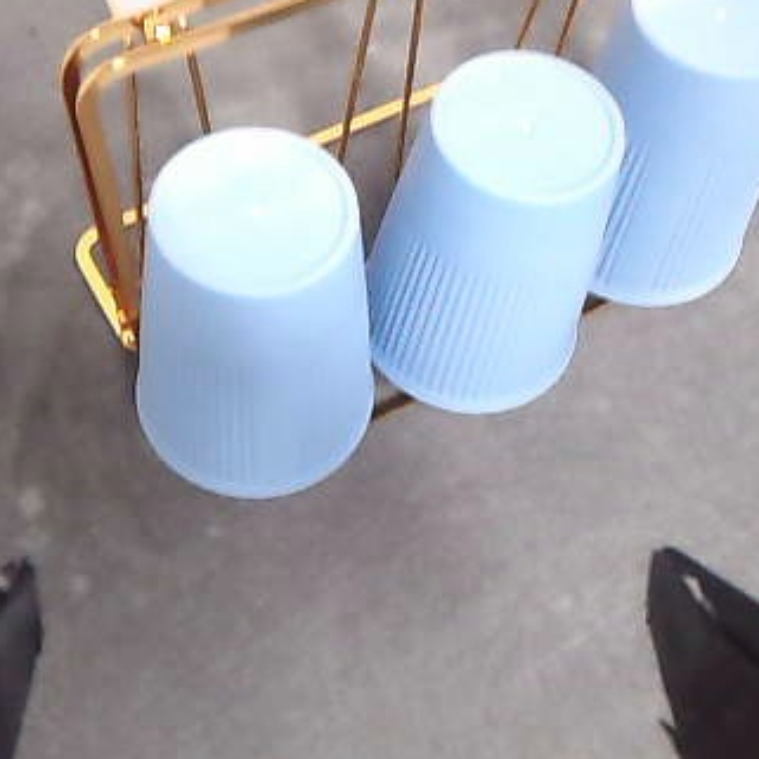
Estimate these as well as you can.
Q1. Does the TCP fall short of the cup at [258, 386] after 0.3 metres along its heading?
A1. no

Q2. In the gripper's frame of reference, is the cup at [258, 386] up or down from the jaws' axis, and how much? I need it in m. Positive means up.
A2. -0.046

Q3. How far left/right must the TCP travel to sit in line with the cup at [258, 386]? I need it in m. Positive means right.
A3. -0.025

